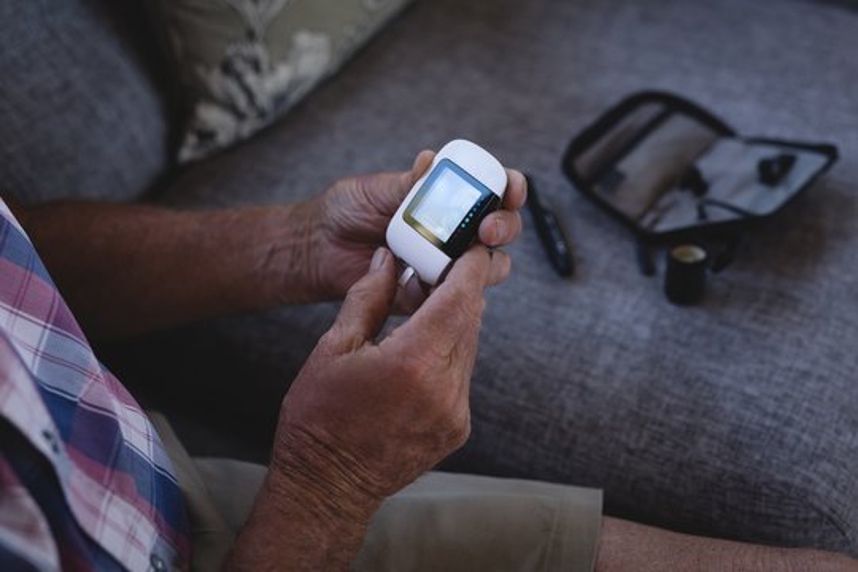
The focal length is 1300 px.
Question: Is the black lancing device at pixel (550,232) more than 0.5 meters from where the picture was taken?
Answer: yes

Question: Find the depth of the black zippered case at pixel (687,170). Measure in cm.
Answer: Somewhere near 97.1 centimeters.

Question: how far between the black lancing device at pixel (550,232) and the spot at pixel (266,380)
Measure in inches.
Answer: Looks like 9.0 inches.

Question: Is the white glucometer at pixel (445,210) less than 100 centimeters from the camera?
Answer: yes

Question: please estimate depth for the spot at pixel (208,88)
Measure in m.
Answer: Around 0.994 meters.

